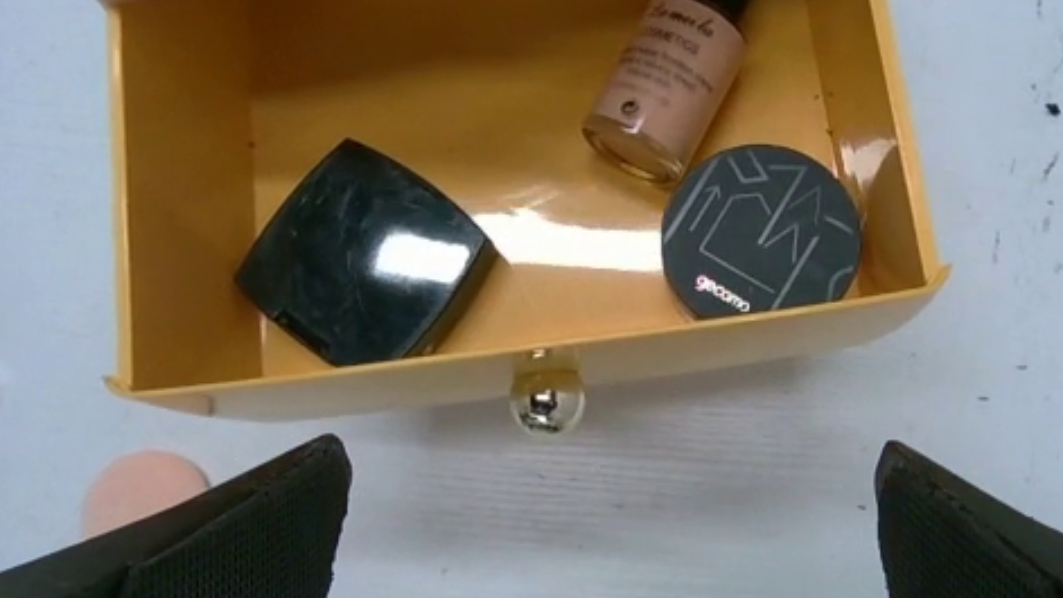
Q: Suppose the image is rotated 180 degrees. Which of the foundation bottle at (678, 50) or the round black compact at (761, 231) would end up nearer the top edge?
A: The round black compact
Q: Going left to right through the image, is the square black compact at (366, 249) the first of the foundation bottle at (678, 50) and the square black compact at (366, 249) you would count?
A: Yes
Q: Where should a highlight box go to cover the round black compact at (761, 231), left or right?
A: Right
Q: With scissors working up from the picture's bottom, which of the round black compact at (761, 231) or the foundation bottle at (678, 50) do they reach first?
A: The round black compact
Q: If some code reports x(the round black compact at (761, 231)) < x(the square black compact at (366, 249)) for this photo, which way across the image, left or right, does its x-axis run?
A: Left
